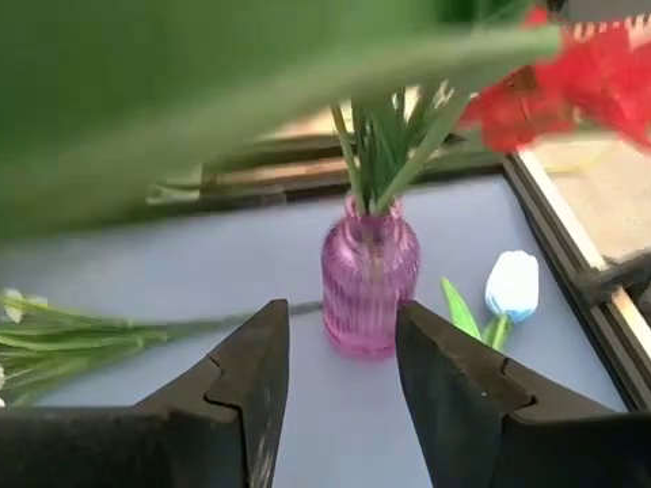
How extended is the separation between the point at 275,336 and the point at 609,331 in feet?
1.005

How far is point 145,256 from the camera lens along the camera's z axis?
0.382 m

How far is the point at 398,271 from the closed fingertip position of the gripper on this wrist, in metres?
0.147

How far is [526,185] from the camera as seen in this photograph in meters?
0.402

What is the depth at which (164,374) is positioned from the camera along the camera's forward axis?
0.312 metres

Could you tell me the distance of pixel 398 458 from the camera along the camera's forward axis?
0.274 m

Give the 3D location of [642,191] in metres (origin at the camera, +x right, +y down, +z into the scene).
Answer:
(1.127, -0.187, 1.605)

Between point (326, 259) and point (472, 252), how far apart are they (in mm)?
161

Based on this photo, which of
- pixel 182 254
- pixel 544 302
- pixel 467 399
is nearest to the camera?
pixel 467 399

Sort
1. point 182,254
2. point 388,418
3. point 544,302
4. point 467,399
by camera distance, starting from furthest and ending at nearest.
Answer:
point 182,254 > point 544,302 > point 388,418 > point 467,399

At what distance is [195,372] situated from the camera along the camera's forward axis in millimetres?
67

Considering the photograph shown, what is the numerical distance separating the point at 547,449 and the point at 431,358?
0.104 feet

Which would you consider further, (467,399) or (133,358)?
(133,358)

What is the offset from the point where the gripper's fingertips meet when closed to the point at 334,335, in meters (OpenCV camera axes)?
(0.001, 0.045, 0.199)

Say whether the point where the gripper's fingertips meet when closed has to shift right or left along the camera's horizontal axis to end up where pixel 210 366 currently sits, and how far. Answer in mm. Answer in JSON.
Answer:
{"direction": "left", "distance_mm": 23}

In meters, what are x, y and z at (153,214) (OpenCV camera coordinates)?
(-0.165, -0.028, 0.411)

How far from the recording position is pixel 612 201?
157.6 centimetres

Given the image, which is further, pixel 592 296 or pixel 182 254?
pixel 182 254

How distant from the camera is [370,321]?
0.905ft

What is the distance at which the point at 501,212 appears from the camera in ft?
1.295

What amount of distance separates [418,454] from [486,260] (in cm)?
16.6

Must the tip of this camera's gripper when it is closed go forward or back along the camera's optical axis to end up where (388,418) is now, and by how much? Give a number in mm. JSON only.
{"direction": "forward", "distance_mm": 180}

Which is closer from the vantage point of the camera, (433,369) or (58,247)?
(433,369)

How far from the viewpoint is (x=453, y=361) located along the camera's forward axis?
0.074 metres

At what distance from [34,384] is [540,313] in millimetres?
375

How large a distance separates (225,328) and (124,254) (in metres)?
0.129

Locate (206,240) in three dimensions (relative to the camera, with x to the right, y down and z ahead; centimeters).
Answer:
(-10.8, -0.3, 39.2)
